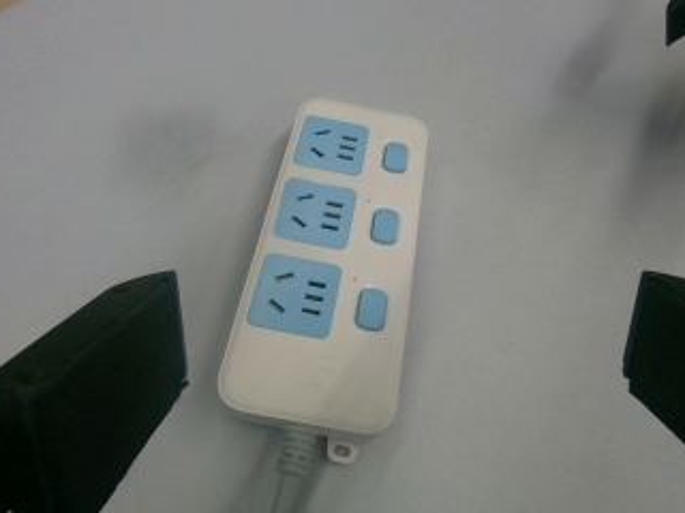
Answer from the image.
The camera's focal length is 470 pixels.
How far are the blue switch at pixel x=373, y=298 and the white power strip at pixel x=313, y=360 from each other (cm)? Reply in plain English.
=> That's roughly 3.7 centimeters.
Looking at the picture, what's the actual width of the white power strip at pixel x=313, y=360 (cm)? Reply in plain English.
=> Around 6.9 centimeters across.
